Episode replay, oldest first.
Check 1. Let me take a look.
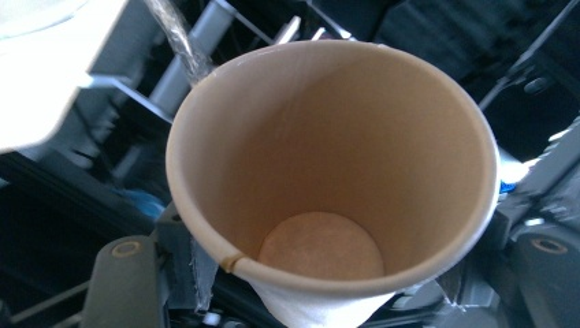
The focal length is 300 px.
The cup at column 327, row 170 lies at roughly 137 millimeters from the camera.
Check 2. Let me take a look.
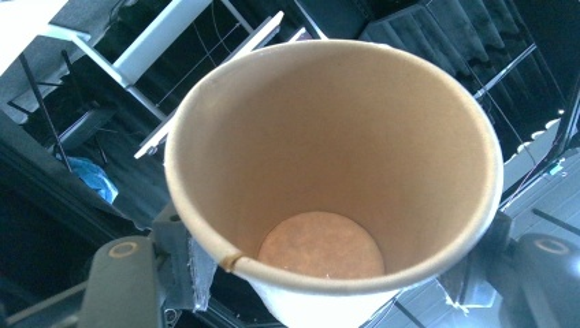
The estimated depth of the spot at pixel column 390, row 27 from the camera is 2006 millimeters.
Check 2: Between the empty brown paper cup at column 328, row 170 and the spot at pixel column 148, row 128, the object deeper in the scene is the spot at pixel column 148, row 128.
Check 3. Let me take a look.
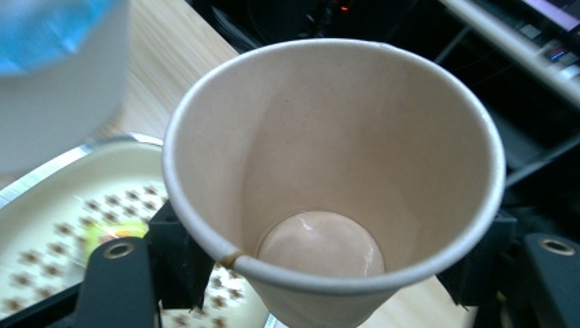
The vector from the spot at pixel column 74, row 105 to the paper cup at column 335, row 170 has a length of 245 millimeters.
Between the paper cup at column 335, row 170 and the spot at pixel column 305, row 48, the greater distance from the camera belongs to the paper cup at column 335, row 170.
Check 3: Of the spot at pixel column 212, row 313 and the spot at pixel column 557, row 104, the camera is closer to the spot at pixel column 212, row 313.
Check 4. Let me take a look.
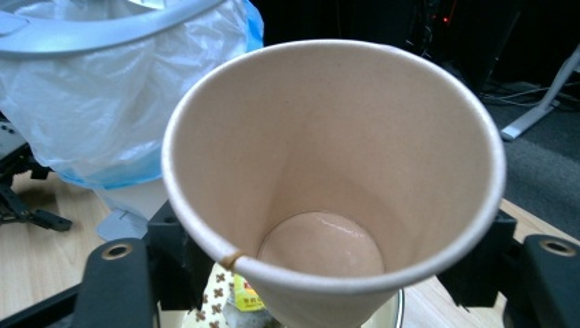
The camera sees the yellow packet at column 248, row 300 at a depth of 203 millimeters.
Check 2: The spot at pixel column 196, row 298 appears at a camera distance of 76 millimeters.
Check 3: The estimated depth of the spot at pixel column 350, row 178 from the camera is 135 millimeters.
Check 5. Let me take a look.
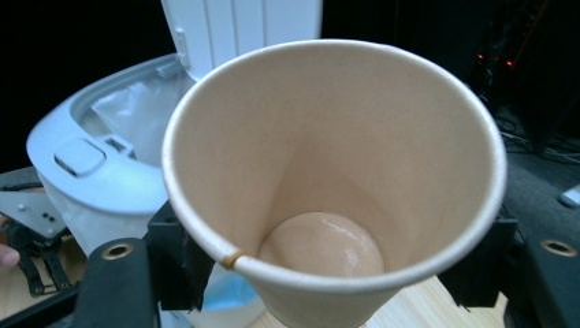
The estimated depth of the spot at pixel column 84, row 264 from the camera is 399 millimeters.
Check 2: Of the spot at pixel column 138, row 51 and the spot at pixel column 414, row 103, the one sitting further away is the spot at pixel column 138, row 51.
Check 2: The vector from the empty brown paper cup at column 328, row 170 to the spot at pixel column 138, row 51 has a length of 1888 millimeters.
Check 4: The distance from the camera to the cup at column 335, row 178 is 136 millimeters.
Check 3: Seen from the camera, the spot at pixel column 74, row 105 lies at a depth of 255 millimeters.
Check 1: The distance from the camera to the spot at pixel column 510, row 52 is 1833 millimeters.
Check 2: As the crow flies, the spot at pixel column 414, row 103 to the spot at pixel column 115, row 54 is 2204 millimeters.
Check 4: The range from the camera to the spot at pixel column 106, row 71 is 196 millimeters.
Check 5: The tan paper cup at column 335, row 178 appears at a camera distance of 139 millimeters.
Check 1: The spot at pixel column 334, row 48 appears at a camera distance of 89 millimeters.
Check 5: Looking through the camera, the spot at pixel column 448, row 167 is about 80 millimeters away.
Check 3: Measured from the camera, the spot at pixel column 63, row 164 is 160 millimeters away.
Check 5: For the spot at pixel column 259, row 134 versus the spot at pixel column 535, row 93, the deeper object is the spot at pixel column 535, row 93.
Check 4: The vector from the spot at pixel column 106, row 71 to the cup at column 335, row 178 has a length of 169 millimeters.
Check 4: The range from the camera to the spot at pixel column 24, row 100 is 209 millimeters.
